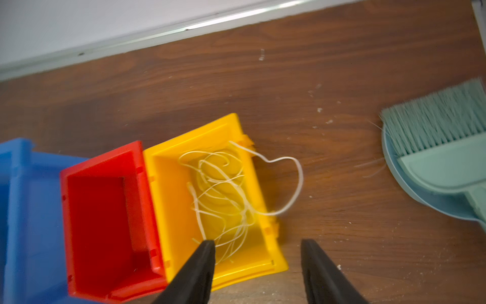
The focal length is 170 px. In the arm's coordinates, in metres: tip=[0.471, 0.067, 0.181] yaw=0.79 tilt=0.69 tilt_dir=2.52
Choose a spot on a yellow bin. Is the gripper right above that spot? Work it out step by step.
Yellow bin: at (259, 260)
Going straight down, the gripper lands at: (261, 224)
Error right in the picture ~ -0.007 m
Error up in the picture ~ -0.042 m
Picture right, in the arm's axes = (cos(yaw), sin(yaw)) = (cos(0.79), sin(0.79)) = (0.704, 0.710)
Picture up, in the arm's axes = (-sin(yaw), cos(yaw)) = (-0.710, 0.704)
Move = error right * picture right + error up * picture up = -0.007 * (0.704, 0.710) + (-0.042) * (-0.710, 0.704) = (0.025, -0.035) m
New position = tip + move = (0.471, 0.067) + (0.025, -0.035) = (0.496, 0.032) m
Length of the move = sqrt(0.025**2 + (-0.035)**2) = 0.043 m
Lined up (within 0.02 m)? 0.043 >= 0.02, so no
